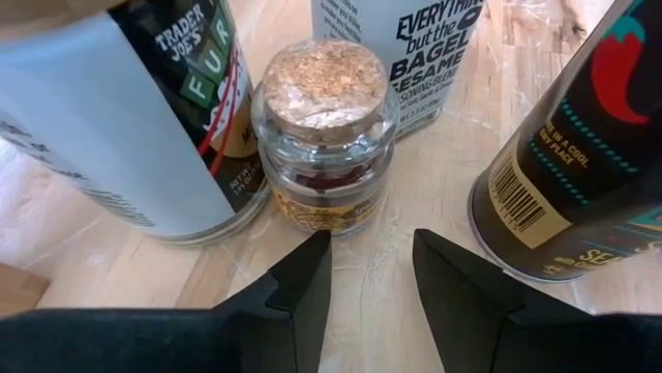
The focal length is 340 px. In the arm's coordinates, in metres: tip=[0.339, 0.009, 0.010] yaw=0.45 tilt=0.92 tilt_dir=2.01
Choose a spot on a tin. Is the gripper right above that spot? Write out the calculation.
Tin: pixel (566, 202)
Where the gripper would land: (359, 272)
Offset right in the picture ≈ 0.048 m
Offset up in the picture ≈ -0.001 m
Picture right, in the arm's axes = (cos(yaw), sin(yaw)) = (cos(0.45), sin(0.45)) = (0.900, 0.435)
Picture up, in the arm's axes = (-sin(yaw), cos(yaw)) = (-0.435, 0.900)
Move = offset right · picture right + offset up · picture up = 0.048 · (0.900, 0.435) + (-0.001) · (-0.435, 0.900) = (0.044, 0.020) m
Goal = tip + move = (0.339, 0.009) + (0.044, 0.020) = (0.383, 0.029) m
Length of the move = √(0.044² + 0.020²) = 0.048 m
Lined up (within 0.02 m)? 0.048 ≥ 0.02, so no
